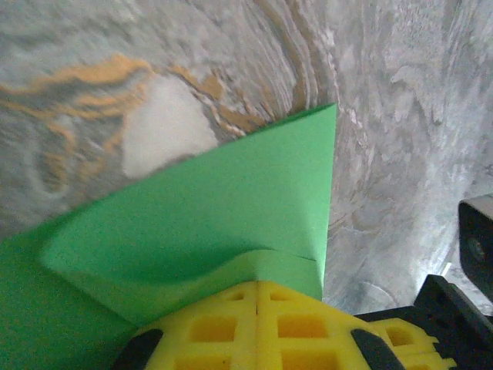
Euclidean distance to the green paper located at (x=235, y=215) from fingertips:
32 millimetres
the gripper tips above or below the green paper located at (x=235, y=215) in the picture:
below
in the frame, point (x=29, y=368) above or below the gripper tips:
below
